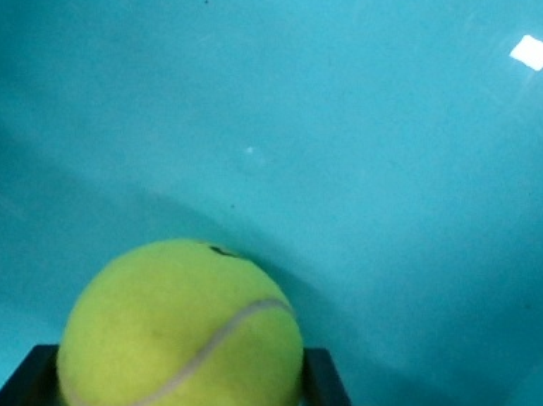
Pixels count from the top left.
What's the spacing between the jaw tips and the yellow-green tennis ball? 3.7 centimetres
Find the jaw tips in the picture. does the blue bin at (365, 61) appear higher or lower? Higher
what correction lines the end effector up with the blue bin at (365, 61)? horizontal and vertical Right by 5.3 centimetres, then up by 9.2 centimetres
